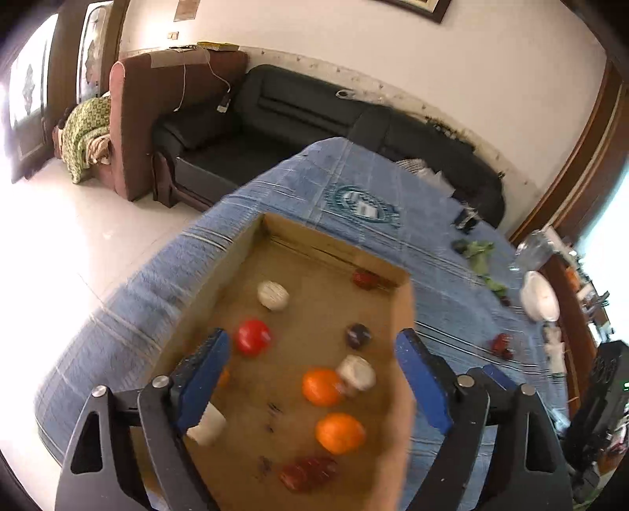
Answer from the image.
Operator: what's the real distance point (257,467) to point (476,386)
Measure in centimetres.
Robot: 16.5 cm
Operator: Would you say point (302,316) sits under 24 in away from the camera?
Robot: yes
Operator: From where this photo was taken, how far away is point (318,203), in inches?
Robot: 15.2 in
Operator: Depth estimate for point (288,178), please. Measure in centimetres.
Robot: 39.9 cm
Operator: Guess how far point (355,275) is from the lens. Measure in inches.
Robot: 11.6 in
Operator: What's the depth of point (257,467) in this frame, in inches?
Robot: 5.2 in
